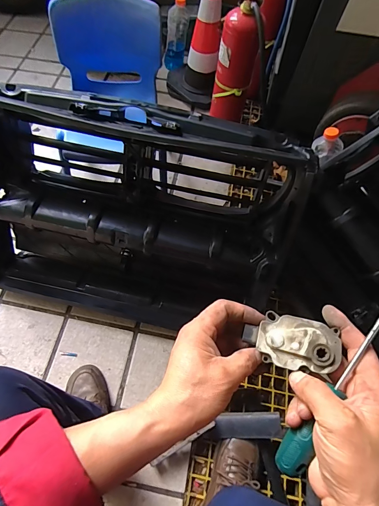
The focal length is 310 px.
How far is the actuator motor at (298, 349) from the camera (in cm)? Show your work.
Edge pixels: (242, 333), (343, 357)
Real size: about 10.9 cm
Size in the image = sqrt((343 - 242)^2 + (357 - 333)^2) = 104 px
Distance from the camera = focal length * real size / size in the image = 310 * 10.9 / 104 = 32.5 cm
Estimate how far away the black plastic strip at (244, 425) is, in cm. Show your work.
Edge pixels: (214, 425), (281, 425)
Real size: about 16.4 cm
Size in the image = 281 - 214 = 67 px
Distance from the camera = focal length * real size / size in the image = 310 * 16.4 / 67 = 75.9 cm
